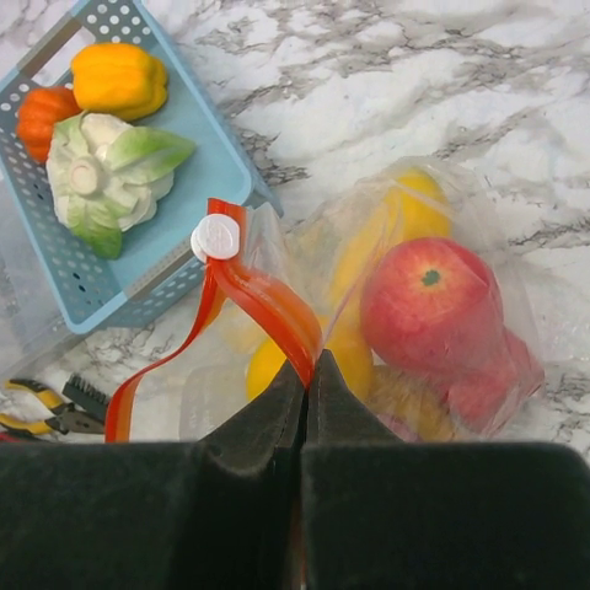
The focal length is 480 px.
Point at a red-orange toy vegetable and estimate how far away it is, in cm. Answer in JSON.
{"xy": [47, 107], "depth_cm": 47.3}
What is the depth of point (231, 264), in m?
0.149
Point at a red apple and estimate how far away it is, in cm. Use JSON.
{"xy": [432, 314], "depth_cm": 24.6}
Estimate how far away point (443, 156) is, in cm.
41.1
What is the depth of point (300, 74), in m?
0.470
